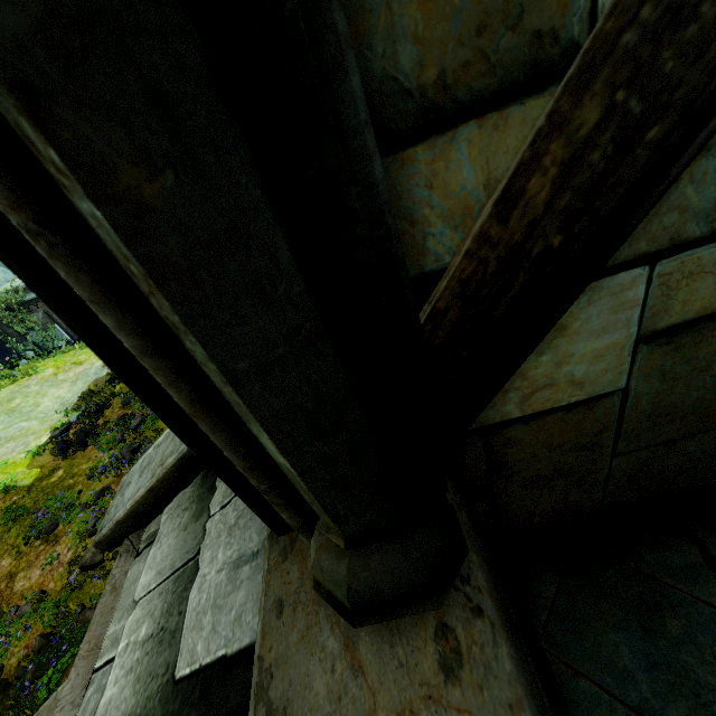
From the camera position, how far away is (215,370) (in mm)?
521

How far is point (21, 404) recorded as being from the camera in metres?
16.0

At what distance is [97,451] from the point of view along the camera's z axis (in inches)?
481

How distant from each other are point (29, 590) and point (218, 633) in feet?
38.0

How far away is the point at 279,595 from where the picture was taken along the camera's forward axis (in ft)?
3.67

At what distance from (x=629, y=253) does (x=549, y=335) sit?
0.25 metres

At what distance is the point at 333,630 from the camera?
3.20 feet

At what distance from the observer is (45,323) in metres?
20.9

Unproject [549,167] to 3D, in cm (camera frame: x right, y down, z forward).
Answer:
(36, -35, 67)

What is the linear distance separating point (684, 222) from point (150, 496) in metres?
2.87

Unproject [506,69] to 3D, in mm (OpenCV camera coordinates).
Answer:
(232, -450, 560)

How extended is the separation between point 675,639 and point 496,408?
113 cm

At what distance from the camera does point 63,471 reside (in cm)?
1191

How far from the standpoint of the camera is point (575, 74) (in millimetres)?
587

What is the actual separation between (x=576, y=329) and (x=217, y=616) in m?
1.58

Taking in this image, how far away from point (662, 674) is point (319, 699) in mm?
1228

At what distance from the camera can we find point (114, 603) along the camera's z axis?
2285mm

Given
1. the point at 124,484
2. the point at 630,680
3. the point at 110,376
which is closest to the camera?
the point at 630,680

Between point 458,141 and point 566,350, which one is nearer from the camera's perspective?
point 458,141

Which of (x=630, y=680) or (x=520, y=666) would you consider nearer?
(x=520, y=666)

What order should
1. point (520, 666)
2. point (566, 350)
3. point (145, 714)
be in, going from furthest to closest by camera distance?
point (145, 714) → point (566, 350) → point (520, 666)

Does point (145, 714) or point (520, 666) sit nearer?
point (520, 666)

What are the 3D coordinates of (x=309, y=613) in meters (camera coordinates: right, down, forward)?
(-0.14, 0.74, 1.04)
